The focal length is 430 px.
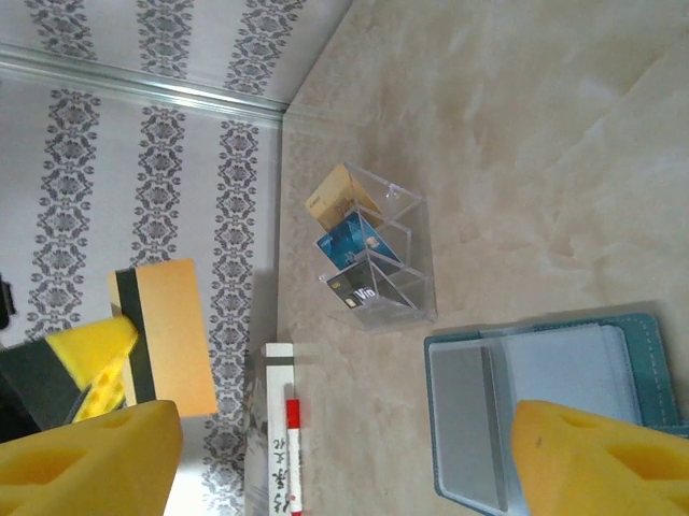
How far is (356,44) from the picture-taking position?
46.9 centimetres

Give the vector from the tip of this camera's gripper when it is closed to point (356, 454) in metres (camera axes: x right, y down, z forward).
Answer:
(0.011, 0.150, 0.314)

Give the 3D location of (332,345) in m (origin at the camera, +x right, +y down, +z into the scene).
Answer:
(-0.014, 0.095, 0.484)

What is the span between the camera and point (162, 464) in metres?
0.085

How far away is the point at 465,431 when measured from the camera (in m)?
0.250

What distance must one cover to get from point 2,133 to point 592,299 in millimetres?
807

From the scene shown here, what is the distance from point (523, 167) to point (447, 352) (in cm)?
12.2

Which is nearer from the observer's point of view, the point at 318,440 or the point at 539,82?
the point at 539,82

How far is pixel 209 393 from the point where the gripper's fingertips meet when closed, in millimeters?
160

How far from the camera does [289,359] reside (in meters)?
0.614

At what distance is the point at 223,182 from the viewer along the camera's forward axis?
77.1 cm

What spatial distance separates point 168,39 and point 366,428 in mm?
600

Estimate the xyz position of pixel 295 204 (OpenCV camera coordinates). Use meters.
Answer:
(-0.076, -0.090, 0.657)

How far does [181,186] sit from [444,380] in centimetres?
62.2

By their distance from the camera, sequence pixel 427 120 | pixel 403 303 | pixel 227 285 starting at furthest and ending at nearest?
pixel 227 285 > pixel 427 120 > pixel 403 303

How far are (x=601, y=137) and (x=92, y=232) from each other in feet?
2.344

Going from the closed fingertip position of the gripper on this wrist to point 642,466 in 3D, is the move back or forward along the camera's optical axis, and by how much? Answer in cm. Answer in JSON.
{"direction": "back", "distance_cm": 2.3}

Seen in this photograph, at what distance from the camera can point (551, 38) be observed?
222 mm

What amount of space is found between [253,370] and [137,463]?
0.623 m

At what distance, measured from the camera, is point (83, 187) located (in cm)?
67.8

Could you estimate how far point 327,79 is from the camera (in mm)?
552

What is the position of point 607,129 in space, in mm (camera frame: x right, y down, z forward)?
(119, -61, 190)

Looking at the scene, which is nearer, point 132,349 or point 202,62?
point 132,349

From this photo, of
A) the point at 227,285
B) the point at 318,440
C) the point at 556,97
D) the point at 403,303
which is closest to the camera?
the point at 556,97

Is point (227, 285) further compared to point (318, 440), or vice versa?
point (227, 285)

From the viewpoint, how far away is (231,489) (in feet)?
2.349

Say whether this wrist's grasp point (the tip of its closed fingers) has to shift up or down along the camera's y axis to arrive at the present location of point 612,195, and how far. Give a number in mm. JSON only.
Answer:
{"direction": "up", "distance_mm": 65}
